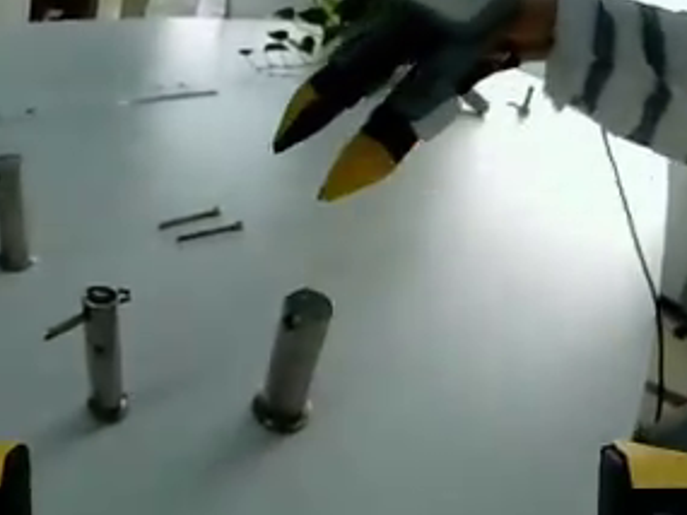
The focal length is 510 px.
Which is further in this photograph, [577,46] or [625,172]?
[625,172]

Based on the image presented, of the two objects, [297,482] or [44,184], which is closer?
[297,482]

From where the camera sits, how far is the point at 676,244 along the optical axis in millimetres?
2088

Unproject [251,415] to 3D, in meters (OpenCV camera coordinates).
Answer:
(-0.040, 0.072, 0.221)

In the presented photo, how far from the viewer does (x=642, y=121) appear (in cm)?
28.6

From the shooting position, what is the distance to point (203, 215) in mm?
354

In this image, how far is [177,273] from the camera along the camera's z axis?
0.294 m

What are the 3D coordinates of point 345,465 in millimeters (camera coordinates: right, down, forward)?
(2, 91, 210)

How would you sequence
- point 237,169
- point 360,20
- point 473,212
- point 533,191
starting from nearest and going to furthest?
1. point 237,169
2. point 473,212
3. point 533,191
4. point 360,20

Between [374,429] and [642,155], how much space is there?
119.7 cm

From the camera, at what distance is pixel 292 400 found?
0.689ft

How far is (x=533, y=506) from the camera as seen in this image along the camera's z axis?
20.8cm

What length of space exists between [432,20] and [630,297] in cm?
31.0

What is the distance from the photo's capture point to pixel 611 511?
88 millimetres

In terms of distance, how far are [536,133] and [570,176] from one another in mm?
230

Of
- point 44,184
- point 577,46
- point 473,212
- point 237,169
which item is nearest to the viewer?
point 577,46

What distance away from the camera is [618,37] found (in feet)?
0.873

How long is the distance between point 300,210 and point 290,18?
62.3cm

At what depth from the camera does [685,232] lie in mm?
2043

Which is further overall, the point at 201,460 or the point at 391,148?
the point at 391,148

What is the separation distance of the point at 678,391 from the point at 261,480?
1792 mm

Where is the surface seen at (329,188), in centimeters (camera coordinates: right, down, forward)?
(-0.8, -3.9, 29.2)

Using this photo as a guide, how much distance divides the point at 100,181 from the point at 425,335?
0.875 feet
